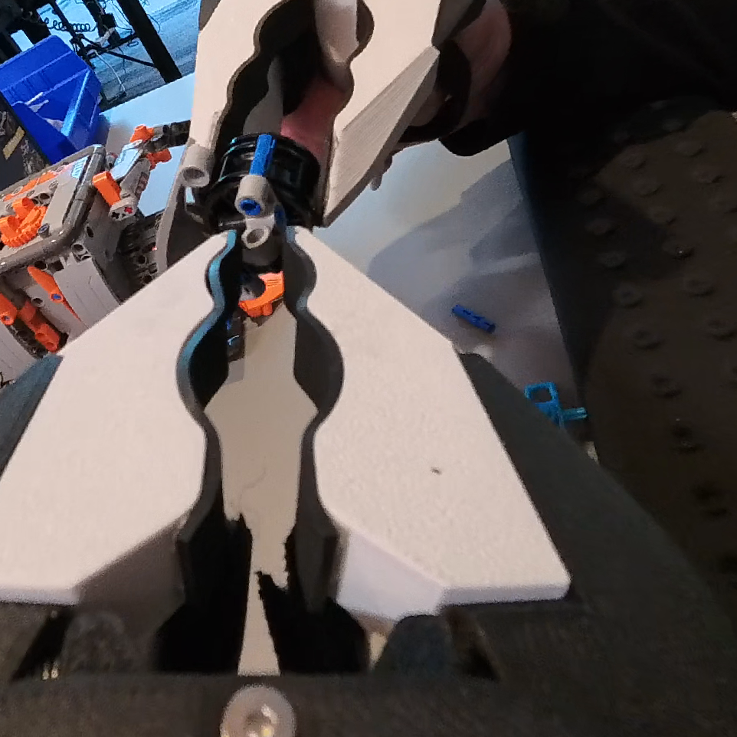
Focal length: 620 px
**Question:** distance from camera to the tracked robot model @ (39, 263)? (in millimeters) Return JSON.
**Answer:** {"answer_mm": 286}

**Question:** distance from camera to the blue pin @ (264, 152)? (in millimeters) Return JSON.
**Answer:** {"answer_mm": 151}

**Question:** distance from camera to the point at (672, 256)? (in millimeters) Return JSON.
**Answer:** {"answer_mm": 275}

**Question:** distance from camera to the point at (492, 103)? (in millimeters) Return JSON.
**Answer:** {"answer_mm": 309}

**Question:** distance from camera to the point at (443, 561)? (in millimeters) Return JSON.
**Answer:** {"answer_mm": 71}

